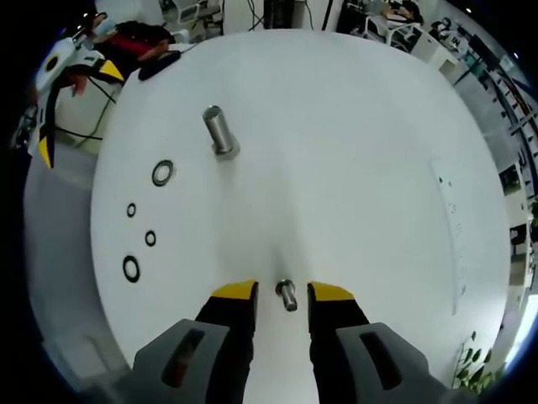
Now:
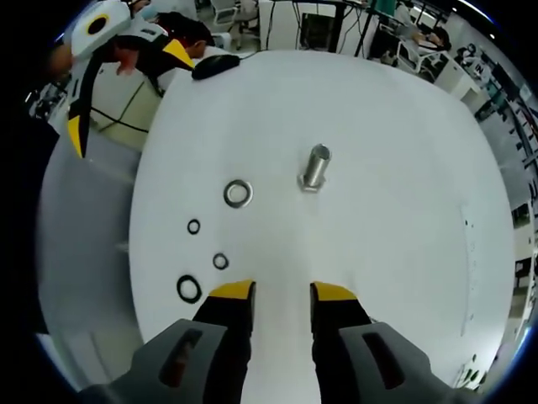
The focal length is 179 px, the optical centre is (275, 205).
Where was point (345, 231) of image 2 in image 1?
[270, 195]
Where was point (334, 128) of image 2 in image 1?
[262, 95]
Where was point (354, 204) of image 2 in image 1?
[281, 165]
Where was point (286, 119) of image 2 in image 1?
[214, 97]
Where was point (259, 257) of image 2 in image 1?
[183, 231]
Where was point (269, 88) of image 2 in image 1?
[204, 73]
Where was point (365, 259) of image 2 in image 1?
[298, 226]
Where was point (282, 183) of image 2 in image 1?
[203, 157]
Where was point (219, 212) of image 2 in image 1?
[152, 194]
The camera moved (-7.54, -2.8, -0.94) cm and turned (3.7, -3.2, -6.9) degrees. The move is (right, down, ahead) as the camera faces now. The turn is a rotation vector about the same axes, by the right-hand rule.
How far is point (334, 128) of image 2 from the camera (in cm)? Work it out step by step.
Match in image 1: (262, 95)
Lens distortion: too large to triangulate
Depth by eye ~ 24.0 cm
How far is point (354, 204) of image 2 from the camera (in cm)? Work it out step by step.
Match in image 1: (281, 165)
Lens distortion: too large to triangulate
Depth by eye ~ 20.4 cm
